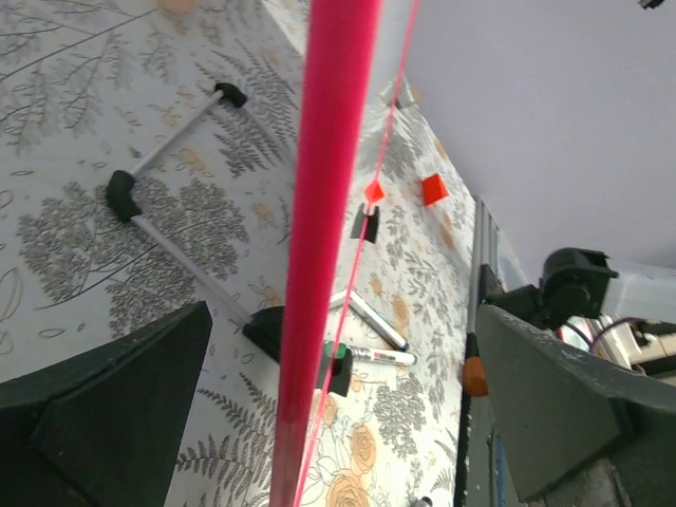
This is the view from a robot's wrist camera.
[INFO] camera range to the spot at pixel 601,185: 0.78 m
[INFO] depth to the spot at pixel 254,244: 0.29 m
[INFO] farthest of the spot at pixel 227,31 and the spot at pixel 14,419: the spot at pixel 227,31
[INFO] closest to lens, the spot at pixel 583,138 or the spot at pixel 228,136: the spot at pixel 228,136
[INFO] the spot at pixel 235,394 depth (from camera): 0.23 m
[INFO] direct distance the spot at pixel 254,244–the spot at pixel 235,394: 0.10 m
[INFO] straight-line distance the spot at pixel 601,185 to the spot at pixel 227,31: 0.69 m
